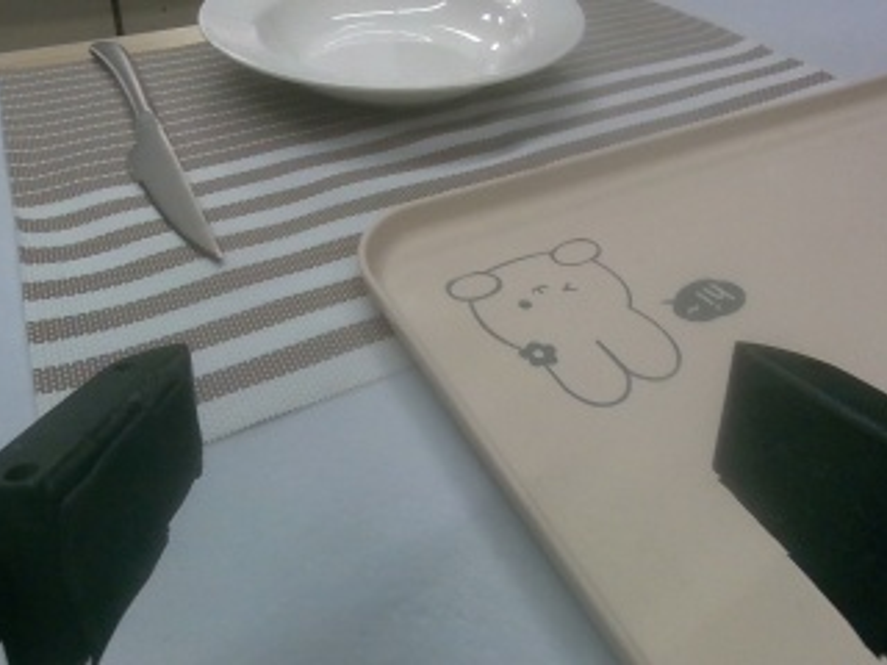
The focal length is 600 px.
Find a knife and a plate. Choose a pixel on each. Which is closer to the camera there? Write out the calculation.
Knife: pixel (156, 170), depth ≈ 27.4 cm
Plate: pixel (381, 51), depth ≈ 35.8 cm
Compare the depths: 27.4 < 35.8
Closer: knife
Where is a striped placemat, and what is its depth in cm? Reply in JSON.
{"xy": [303, 162], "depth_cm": 28.1}
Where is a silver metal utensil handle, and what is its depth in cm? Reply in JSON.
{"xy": [106, 51], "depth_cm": 35.6}
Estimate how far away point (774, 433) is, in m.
0.082
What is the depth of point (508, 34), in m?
0.350
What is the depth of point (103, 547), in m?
0.067
